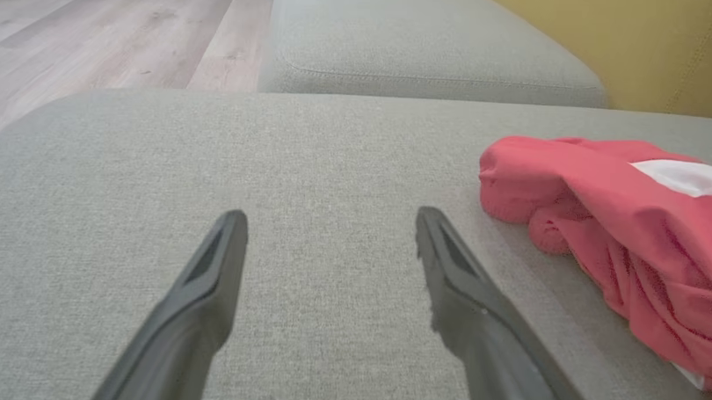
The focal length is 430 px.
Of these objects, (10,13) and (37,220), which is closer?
(37,220)

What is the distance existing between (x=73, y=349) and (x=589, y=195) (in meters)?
0.262

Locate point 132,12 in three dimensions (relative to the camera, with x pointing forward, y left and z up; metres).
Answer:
(1.830, 1.008, 0.846)

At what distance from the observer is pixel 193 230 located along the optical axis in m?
0.259

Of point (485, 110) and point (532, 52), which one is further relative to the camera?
point (532, 52)

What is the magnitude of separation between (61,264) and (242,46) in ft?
5.108

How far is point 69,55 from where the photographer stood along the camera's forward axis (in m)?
1.373

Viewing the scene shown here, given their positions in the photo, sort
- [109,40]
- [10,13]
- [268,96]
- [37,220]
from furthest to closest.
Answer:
1. [10,13]
2. [109,40]
3. [268,96]
4. [37,220]

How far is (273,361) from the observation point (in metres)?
0.202

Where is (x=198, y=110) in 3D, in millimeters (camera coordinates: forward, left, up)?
(397, 150, 86)

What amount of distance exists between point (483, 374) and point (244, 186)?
0.250 m

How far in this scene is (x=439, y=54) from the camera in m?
0.664

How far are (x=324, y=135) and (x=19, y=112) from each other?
1.118m

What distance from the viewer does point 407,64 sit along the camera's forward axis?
641 mm

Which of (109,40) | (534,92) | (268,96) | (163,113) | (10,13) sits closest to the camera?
(163,113)

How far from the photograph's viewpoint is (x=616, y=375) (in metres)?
0.218

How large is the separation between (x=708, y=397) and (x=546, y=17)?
0.915 m

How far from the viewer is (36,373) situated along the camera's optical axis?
0.605 feet

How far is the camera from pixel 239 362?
20.0 centimetres

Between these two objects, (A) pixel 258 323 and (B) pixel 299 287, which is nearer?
(A) pixel 258 323

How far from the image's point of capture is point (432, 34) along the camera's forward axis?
708 millimetres

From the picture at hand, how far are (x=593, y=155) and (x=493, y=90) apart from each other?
434 millimetres

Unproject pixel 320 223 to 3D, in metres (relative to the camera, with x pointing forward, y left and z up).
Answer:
(0.274, 0.023, -0.015)
